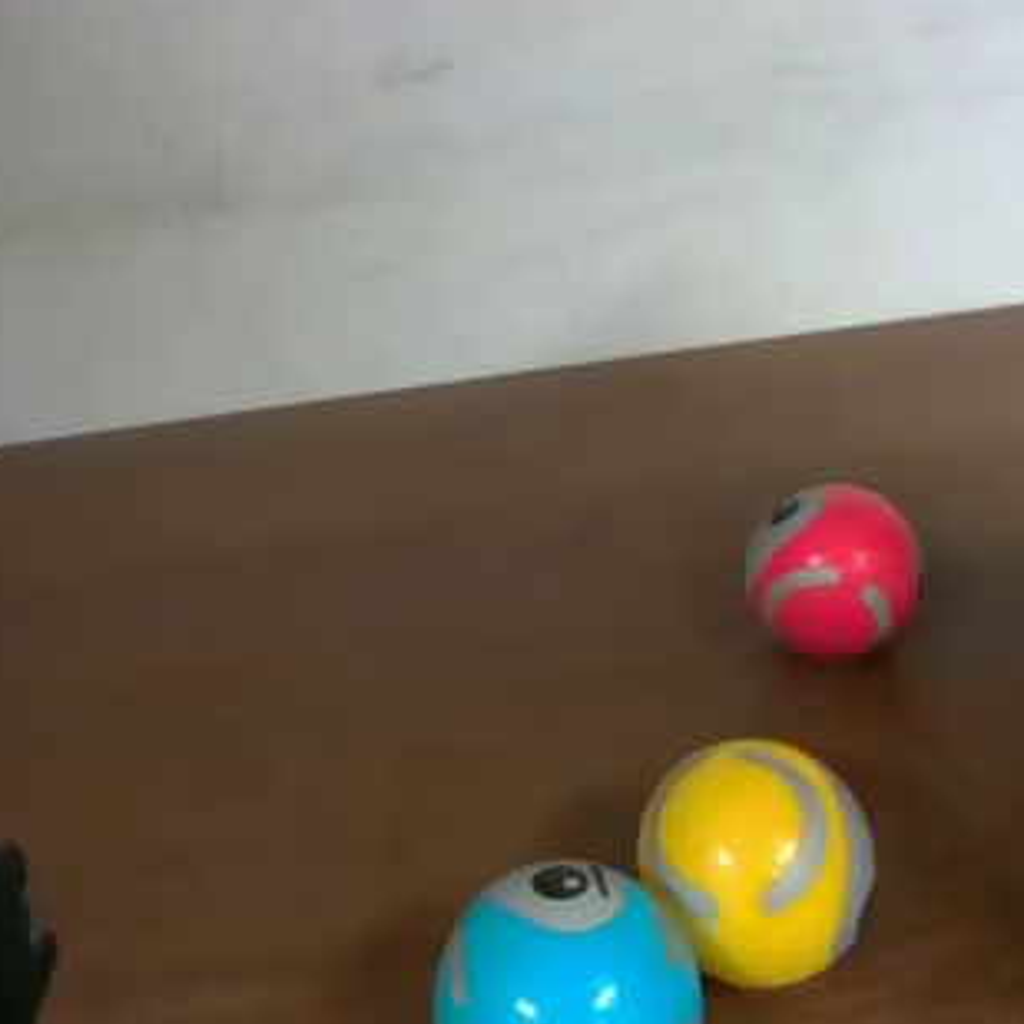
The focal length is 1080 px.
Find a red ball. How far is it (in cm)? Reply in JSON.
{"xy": [836, 551], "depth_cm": 34.8}
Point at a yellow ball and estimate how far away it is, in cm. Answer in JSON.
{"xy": [753, 833], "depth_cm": 24.8}
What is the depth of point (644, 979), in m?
0.220
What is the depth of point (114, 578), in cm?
48.6
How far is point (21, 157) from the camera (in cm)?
55.3
